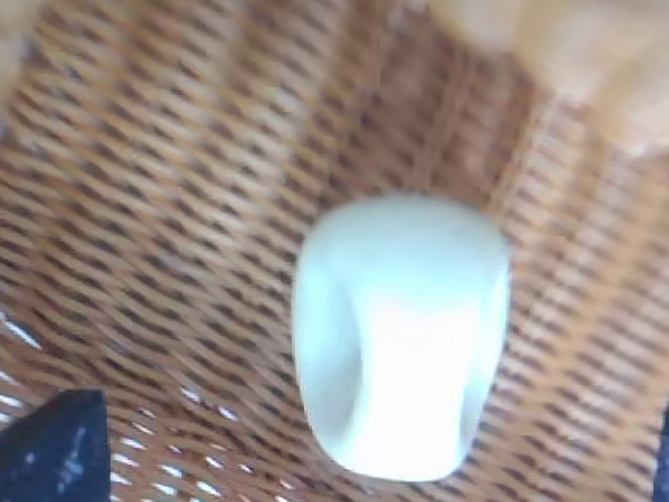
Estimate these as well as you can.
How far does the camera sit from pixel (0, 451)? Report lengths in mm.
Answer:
101 millimetres
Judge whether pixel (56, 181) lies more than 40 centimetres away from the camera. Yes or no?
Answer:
no
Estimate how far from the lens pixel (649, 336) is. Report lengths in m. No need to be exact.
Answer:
0.22 metres
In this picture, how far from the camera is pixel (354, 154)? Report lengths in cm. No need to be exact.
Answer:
21 centimetres
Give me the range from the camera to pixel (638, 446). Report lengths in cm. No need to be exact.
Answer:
23 centimetres
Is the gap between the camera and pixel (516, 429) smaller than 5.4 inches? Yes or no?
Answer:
no
